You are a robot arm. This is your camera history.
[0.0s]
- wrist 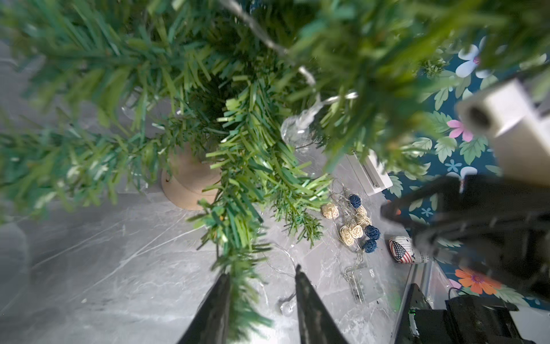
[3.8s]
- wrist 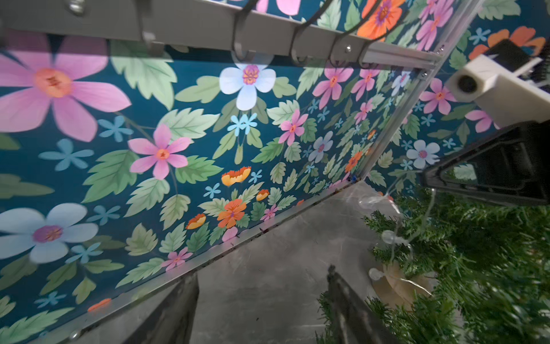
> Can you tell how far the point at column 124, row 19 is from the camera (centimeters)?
13.0 centimetres.
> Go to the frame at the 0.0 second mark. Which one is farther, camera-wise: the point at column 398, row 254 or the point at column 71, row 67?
The point at column 398, row 254.
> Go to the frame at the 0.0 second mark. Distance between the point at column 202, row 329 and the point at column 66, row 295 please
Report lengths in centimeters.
18.5 centimetres.
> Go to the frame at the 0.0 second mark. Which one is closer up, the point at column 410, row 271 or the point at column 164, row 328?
The point at column 164, row 328.
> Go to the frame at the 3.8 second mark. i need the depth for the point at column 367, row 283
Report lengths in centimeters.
46.0 centimetres.
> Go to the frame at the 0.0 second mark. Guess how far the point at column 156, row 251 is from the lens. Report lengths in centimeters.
21.2 centimetres.
